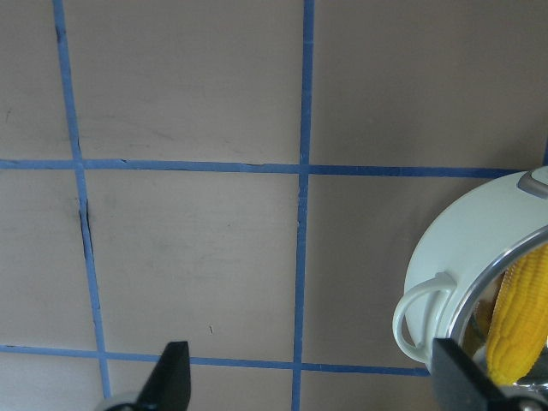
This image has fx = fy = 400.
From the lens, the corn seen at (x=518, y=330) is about 13.4 in away.
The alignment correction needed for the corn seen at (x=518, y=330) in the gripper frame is 7.7 in right and 2.7 in down.
